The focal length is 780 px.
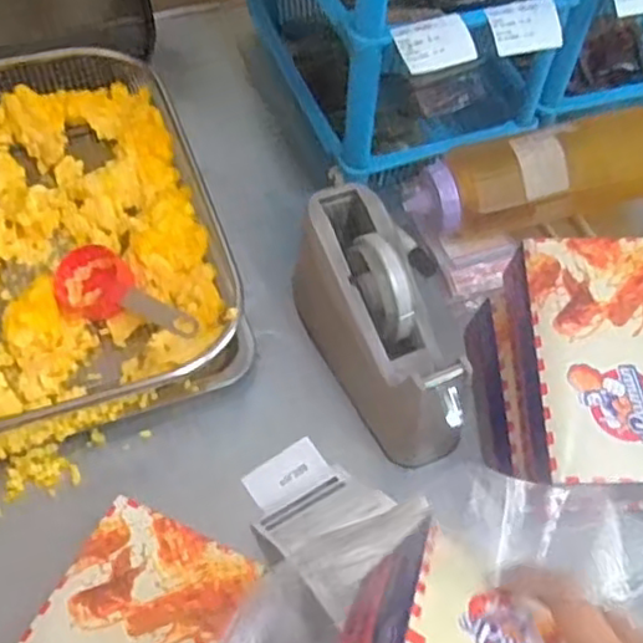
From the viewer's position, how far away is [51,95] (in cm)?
72.6

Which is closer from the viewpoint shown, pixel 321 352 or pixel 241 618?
pixel 241 618

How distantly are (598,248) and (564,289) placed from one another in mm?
46

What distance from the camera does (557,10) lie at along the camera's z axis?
61.7 cm

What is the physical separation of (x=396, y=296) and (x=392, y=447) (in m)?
0.120

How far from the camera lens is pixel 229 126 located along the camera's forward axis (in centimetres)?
79.0

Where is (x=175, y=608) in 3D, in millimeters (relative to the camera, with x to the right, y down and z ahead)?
(-86, 173, 481)

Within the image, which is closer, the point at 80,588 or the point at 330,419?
the point at 80,588

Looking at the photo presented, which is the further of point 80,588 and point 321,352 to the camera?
point 321,352

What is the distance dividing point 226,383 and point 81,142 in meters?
0.296

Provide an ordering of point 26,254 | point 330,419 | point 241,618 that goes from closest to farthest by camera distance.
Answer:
point 241,618, point 330,419, point 26,254

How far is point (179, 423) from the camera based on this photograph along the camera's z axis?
1.994ft

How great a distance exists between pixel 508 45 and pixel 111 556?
1.507ft

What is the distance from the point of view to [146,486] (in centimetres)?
57.4

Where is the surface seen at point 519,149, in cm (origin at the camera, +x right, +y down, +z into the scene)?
(16.8, -14.4, 64.8)

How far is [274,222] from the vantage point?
2.388 feet

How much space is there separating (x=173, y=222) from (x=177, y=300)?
0.069 metres

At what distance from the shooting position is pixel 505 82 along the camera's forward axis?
735mm

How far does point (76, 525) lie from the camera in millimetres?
566

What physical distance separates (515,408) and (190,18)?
0.574 meters

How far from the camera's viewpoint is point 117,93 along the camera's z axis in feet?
2.457

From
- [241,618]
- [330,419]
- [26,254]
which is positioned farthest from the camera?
[26,254]

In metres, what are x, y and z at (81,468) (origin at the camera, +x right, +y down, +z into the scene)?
(-0.173, 0.107, 0.586)
